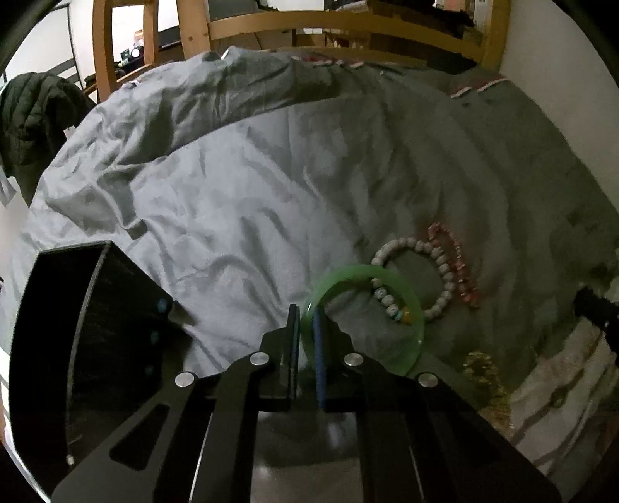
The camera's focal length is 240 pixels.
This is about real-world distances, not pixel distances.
point-to-point distance pixel (334, 144)–pixel (351, 140): 2.2 centimeters
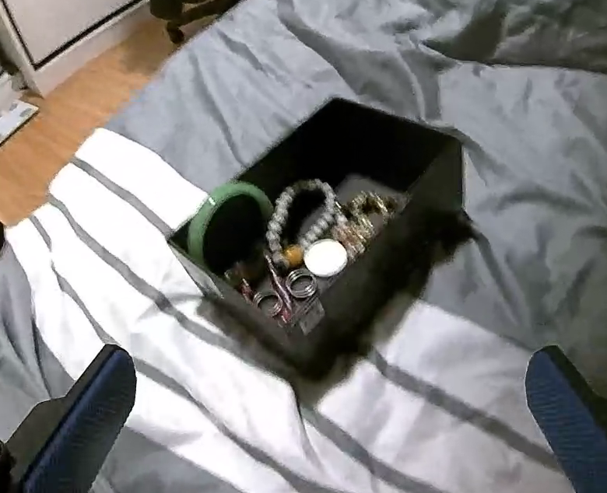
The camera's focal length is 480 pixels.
point-to-point distance pixel (603, 136)–pixel (447, 277): 19.8 centimeters
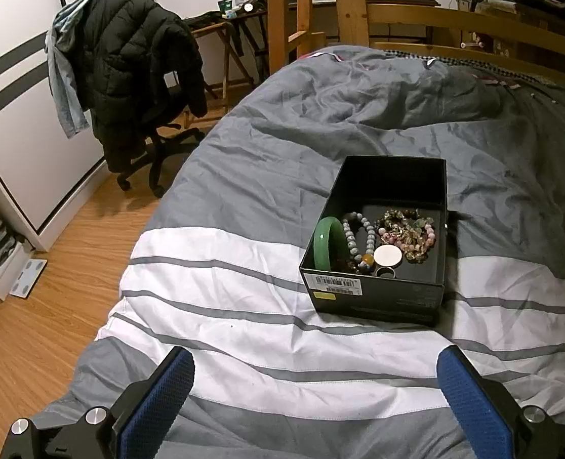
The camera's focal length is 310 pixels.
point-to-point distance pixel (239, 401)–pixel (513, 102): 70.7 centimeters
